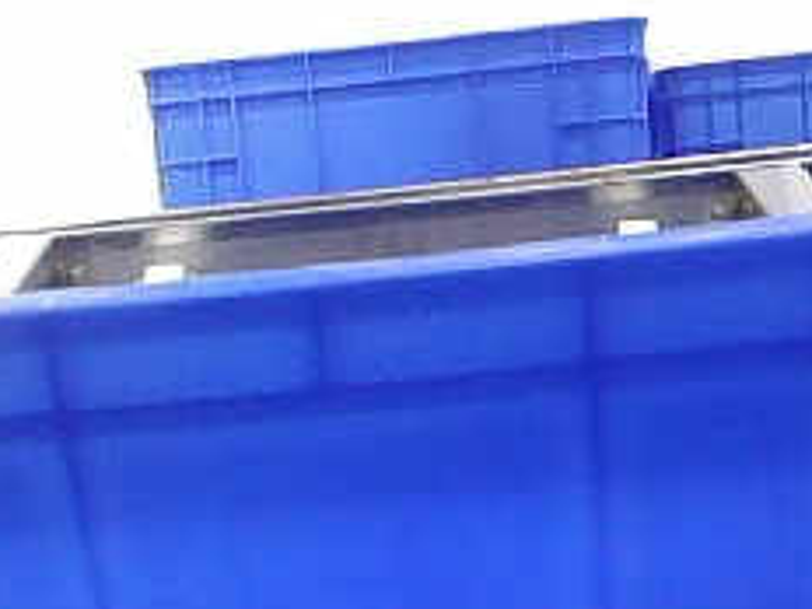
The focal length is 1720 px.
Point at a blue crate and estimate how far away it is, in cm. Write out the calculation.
Pixel: (551, 96)
Opposite edges: (155, 139), (646, 87)
Apparent size = √((646 - 155)² + (139 - 87)²) = 494 px
Real size ≈ 42.9 cm
Distance = focal length · real size / apparent size = 1720 · 42.9 / 494 = 149.4 cm
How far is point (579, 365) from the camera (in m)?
0.447
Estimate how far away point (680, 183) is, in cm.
112.4
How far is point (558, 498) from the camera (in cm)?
46.2
